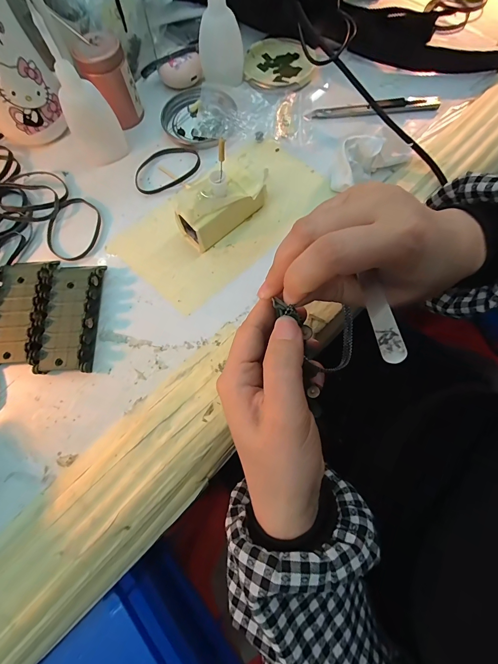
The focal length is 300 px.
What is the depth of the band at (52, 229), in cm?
28.5
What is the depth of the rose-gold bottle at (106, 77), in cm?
29.9
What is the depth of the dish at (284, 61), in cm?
34.2
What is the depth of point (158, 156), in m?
0.298
